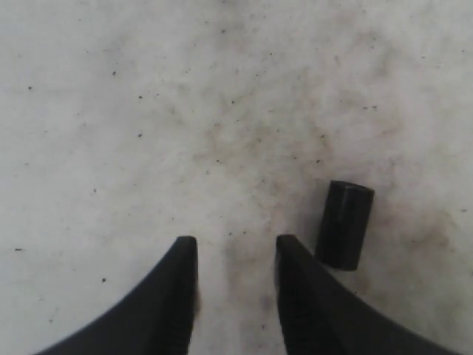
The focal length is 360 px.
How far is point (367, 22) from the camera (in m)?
0.155
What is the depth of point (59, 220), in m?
0.176
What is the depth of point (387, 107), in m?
0.155
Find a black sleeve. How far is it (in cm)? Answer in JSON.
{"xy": [345, 224], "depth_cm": 14.4}
